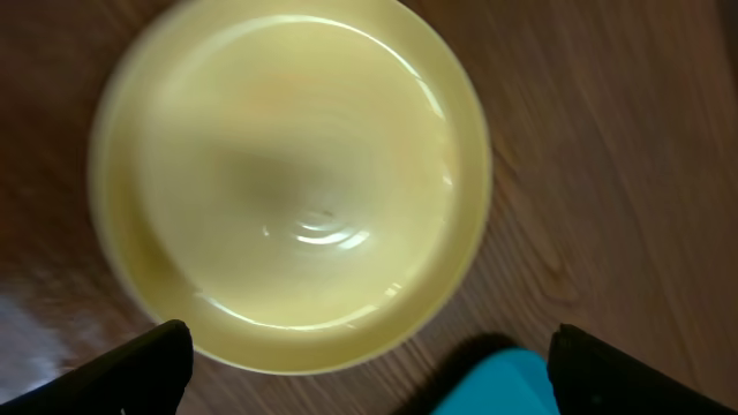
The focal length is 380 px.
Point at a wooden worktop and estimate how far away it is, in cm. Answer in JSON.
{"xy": [624, 137], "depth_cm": 29.8}
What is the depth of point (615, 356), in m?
0.074
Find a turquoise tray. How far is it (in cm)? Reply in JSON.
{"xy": [496, 386], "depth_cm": 26.9}
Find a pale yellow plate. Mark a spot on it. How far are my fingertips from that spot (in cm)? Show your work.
Where the fingertips would meet: at (367, 341), depth ≈ 9.5 cm
Pale yellow plate: at (293, 173), depth ≈ 19.6 cm
Forward = object depth − fingertip depth = 19.6 − 9.5 = 10.1 cm
Right of the fingertips ≈ -4.0 cm
Down from the fingertips ≈ -5.2 cm
Distance = √(forward² + right² + down²) = √(10.1² + (-4.0)² + (-5.2)²) = 12.0 cm
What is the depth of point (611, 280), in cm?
31.2
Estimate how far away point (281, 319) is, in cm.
20.4
